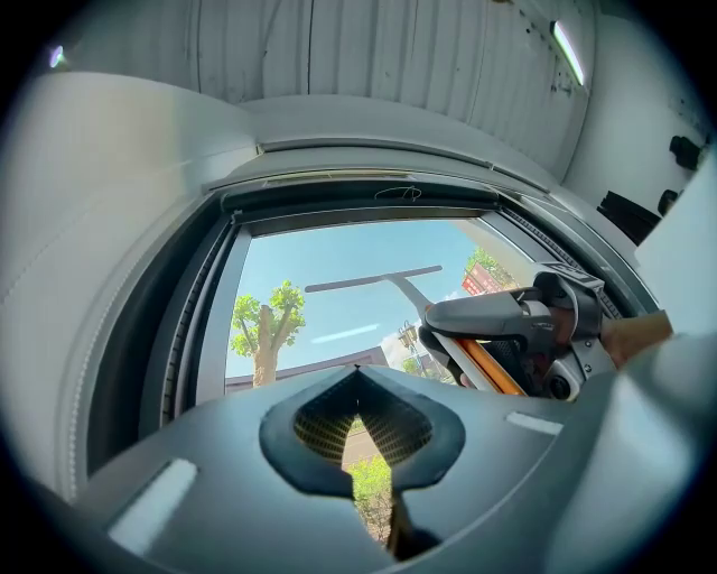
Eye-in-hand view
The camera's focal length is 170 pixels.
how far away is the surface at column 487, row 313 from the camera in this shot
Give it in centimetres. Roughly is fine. Approx. 10 centimetres.
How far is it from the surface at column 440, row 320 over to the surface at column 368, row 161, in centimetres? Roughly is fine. Approx. 30 centimetres.
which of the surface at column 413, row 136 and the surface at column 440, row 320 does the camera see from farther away The surface at column 413, row 136.
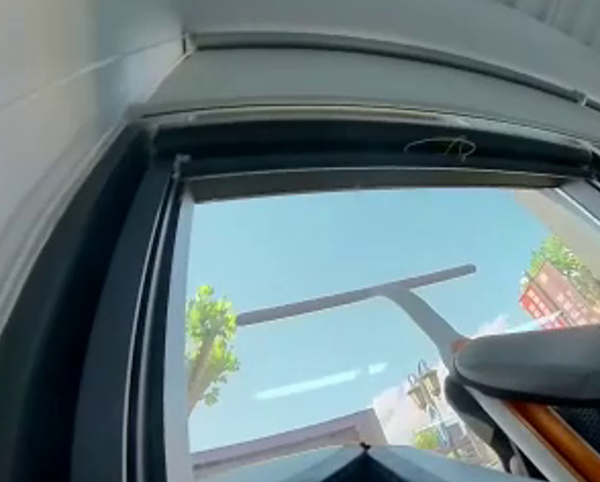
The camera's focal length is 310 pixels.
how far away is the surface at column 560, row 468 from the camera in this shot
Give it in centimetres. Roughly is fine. Approx. 8 centimetres.
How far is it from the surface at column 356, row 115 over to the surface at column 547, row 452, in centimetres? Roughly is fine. Approx. 39 centimetres.
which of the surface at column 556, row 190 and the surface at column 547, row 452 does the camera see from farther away The surface at column 556, row 190.
